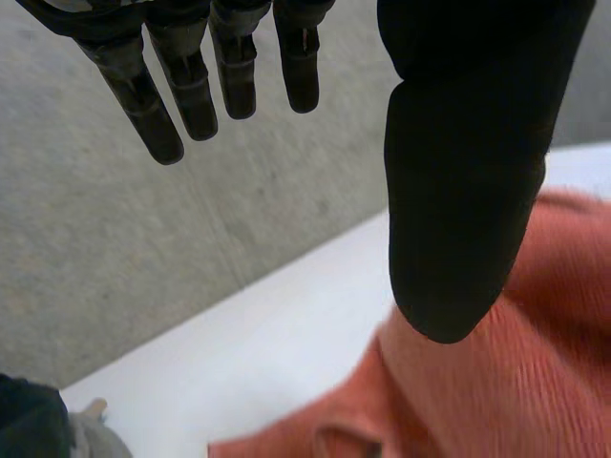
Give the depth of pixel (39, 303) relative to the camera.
About 55.2 cm from the camera.
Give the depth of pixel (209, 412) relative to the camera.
About 37.7 cm from the camera.
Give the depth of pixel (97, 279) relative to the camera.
About 58.5 cm from the camera.
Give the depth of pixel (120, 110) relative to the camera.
About 58.5 cm from the camera.
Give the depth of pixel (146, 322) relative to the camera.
About 62.3 cm from the camera.
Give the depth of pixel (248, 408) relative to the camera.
About 35.8 cm from the camera.
